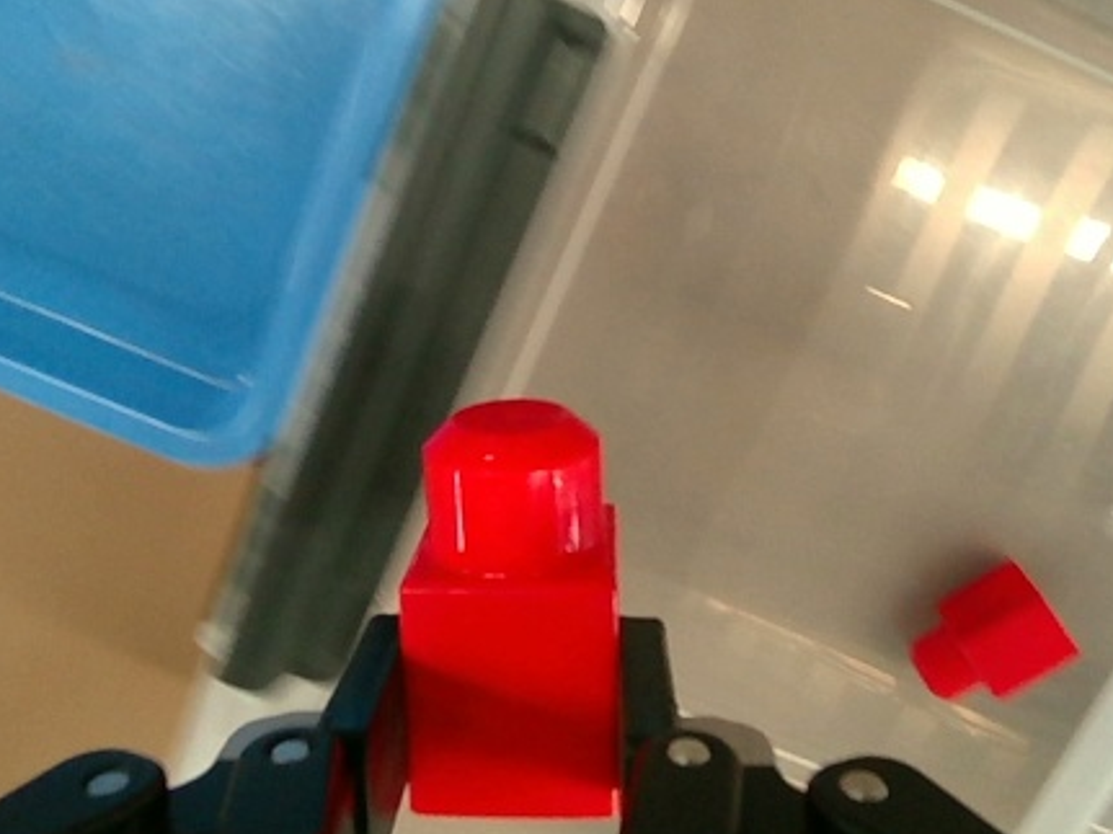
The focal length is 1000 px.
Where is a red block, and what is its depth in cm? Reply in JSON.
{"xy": [507, 589], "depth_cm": 14.1}
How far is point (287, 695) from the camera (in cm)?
24.9
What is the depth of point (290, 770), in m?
0.115
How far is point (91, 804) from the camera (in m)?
0.106
